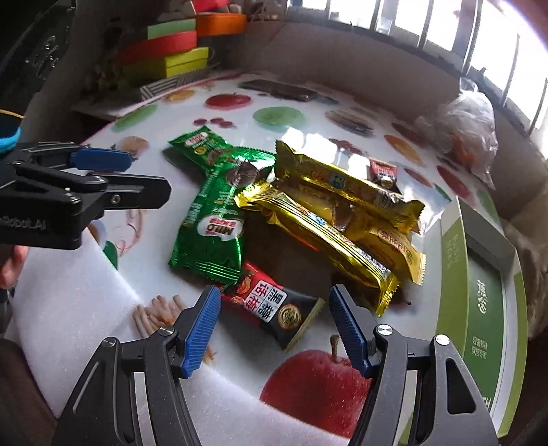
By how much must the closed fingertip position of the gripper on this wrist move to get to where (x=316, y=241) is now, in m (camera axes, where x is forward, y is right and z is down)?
(0.004, 0.026, -0.032)

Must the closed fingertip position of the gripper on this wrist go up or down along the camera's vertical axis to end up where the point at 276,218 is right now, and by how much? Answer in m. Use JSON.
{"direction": "up", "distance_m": 0.046}

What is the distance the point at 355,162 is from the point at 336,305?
195 mm

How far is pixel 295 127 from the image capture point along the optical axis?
27.3 centimetres

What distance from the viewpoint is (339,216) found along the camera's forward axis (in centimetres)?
15.6

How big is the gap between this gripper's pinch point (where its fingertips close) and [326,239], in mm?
46

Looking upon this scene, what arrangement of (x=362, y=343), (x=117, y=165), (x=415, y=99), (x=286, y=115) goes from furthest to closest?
1. (x=415, y=99)
2. (x=286, y=115)
3. (x=117, y=165)
4. (x=362, y=343)

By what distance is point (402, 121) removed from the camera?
0.401 m

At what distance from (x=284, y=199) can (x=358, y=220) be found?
0.062m

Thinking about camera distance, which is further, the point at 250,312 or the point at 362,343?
the point at 250,312

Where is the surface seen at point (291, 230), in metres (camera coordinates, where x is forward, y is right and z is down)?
(0.139, 0.012, -0.002)

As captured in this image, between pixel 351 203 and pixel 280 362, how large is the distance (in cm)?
12.6

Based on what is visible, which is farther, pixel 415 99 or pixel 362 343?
pixel 415 99

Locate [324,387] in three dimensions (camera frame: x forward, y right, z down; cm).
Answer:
(9.9, 3.1, 9.2)

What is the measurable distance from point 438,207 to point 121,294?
0.344m

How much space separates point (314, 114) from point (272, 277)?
30.2cm

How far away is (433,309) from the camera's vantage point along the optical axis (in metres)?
0.130

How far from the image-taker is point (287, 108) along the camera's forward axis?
318 mm

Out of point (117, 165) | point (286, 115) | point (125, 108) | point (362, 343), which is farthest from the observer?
point (125, 108)

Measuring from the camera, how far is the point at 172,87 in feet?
1.276

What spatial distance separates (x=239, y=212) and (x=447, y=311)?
0.185m

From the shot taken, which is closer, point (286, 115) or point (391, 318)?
point (391, 318)

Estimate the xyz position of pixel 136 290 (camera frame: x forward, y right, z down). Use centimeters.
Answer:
(12.2, -9.6, 4.0)

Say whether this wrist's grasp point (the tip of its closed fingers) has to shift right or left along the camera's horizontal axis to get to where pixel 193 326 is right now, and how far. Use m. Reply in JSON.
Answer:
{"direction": "left", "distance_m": 0.035}

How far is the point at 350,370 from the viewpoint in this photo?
0.105 metres

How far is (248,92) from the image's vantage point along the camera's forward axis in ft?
1.177

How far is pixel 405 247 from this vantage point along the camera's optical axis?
142mm
